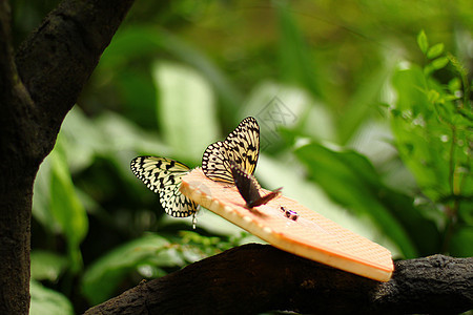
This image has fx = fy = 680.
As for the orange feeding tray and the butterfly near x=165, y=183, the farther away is the butterfly.
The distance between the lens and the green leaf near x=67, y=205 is 96.5 cm.
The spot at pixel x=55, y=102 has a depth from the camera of 60.7 cm.
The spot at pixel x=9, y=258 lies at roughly 61.3 cm from the camera.
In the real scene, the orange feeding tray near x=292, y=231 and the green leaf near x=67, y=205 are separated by 47.9 cm, point to point.
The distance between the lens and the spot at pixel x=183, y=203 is 67.6 cm.
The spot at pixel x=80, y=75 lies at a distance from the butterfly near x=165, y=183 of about 14.4 cm.
